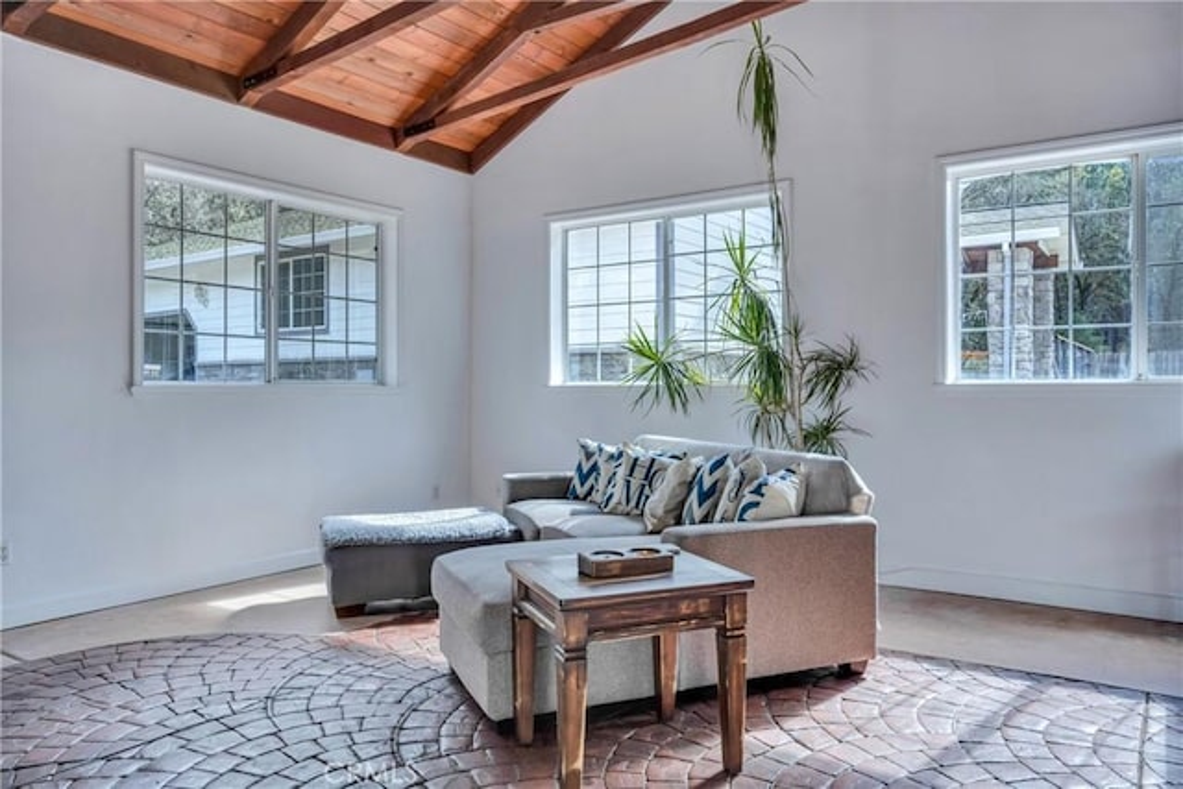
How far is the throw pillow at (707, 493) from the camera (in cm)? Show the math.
Edges: (721, 454), (692, 524)
Physical size ≈ 32.2 cm
Size in pixels = √((721 − 692)² + (524 − 454)²) = 76 px
Focal length ≈ 800 px
Depth = focal length × physical size / size in pixels = 800 × 32.2 / 76 = 338.9 cm
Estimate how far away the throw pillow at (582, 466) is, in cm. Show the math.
Edges: (590, 439), (579, 500)
Physical size ≈ 34.4 cm
Size in pixels = √((590 − 579)² + (500 − 439)²) = 62 px
Depth = focal length × physical size / size in pixels = 800 × 34.4 / 62 = 443.9 cm
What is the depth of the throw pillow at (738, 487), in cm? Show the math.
Edges: (758, 457), (713, 522)
Physical size ≈ 31.8 cm
Size in pixels = √((758 − 713)² + (522 − 457)²) = 79 px
Depth = focal length × physical size / size in pixels = 800 × 31.8 / 79 = 322.0 cm
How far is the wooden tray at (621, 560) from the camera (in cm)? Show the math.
Edges: (577, 567), (674, 558)
Physical size ≈ 27.5 cm
Size in pixels = √((674 − 577)² + (567 − 558)²) = 97 px
Depth = focal length × physical size / size in pixels = 800 × 27.5 / 97 = 226.8 cm
